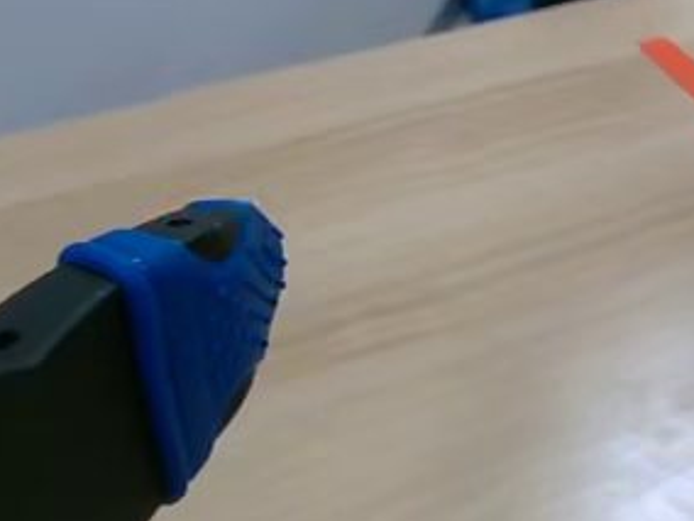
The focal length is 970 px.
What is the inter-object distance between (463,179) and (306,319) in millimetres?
108

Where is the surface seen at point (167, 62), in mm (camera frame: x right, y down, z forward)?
(-211, -238, 1182)

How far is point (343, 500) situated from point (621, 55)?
0.31 m

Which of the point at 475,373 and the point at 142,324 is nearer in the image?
the point at 142,324

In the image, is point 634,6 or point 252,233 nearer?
point 252,233

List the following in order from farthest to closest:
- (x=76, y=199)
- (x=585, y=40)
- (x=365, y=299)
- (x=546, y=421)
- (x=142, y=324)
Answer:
(x=585, y=40) > (x=76, y=199) > (x=365, y=299) > (x=546, y=421) > (x=142, y=324)

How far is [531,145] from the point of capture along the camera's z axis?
0.46 m

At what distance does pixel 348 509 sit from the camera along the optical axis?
32.1 cm

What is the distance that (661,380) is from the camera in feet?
1.11

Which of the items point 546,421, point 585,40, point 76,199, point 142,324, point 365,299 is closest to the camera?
point 142,324

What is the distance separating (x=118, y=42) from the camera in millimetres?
1095

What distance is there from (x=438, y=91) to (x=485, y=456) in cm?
24.2

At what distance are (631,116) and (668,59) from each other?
0.202 ft

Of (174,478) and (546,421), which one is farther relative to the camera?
(546,421)

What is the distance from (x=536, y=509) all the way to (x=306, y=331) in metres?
0.12

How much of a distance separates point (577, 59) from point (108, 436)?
0.46 meters

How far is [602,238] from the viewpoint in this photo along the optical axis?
40.2 cm

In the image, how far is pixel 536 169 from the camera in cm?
44.5

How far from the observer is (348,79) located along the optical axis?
1.753 feet

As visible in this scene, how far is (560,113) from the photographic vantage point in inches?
18.86

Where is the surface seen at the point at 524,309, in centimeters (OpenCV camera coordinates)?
(7.1, 1.9, 37.8)

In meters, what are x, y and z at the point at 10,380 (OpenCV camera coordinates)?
(-0.027, 0.010, 0.085)

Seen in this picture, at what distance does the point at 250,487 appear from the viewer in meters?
0.34
